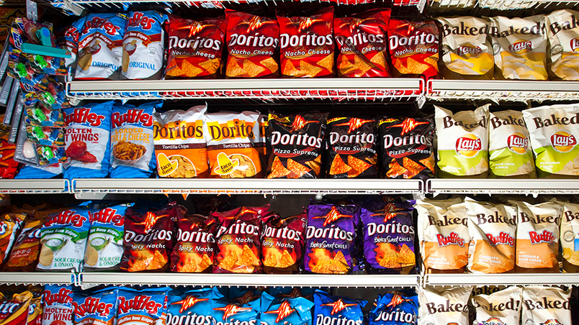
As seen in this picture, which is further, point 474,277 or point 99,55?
point 99,55

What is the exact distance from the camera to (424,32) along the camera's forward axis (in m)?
1.63

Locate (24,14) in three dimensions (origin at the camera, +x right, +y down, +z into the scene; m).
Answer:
(-1.31, -0.76, 2.14)

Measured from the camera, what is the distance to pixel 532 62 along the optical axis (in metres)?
1.52

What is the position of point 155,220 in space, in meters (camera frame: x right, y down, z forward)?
(-0.64, 0.29, 1.97)

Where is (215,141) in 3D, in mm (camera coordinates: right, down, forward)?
(-335, -104, 1858)

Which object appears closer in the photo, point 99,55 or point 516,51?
point 516,51

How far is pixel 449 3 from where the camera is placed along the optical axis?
5.54 ft

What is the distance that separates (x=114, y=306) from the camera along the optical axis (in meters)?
2.01

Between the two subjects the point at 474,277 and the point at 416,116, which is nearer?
the point at 474,277

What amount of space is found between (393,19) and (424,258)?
1170mm

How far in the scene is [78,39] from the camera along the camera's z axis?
2019 mm

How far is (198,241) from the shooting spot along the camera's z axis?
1884 mm

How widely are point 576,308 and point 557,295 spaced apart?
0.32m

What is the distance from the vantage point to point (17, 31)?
1926mm

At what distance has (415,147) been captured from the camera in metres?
1.65

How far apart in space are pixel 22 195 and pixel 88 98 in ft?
2.98

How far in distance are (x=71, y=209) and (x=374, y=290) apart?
1.74m

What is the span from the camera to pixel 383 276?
5.40 feet

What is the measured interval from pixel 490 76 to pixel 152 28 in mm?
1676

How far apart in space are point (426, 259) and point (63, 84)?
6.46 ft
